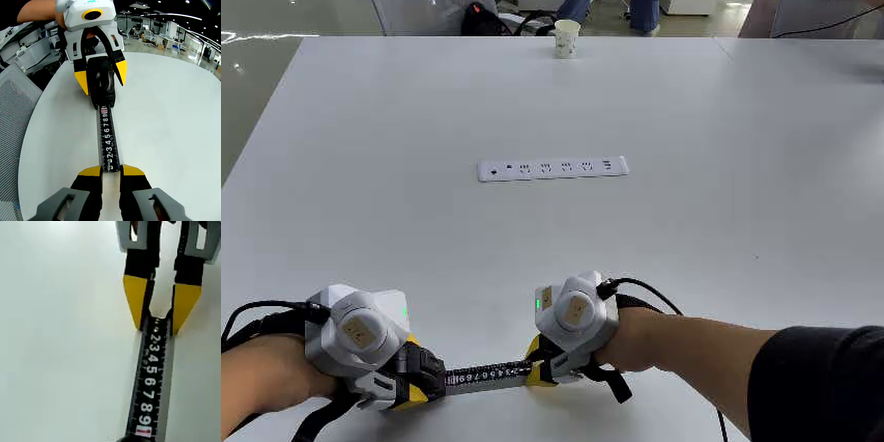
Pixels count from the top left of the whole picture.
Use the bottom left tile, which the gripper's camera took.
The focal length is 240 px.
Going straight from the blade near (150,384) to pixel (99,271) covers 6.5 inches.
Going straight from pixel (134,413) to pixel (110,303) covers 4.8 inches.
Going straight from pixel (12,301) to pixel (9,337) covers 2.3 inches.
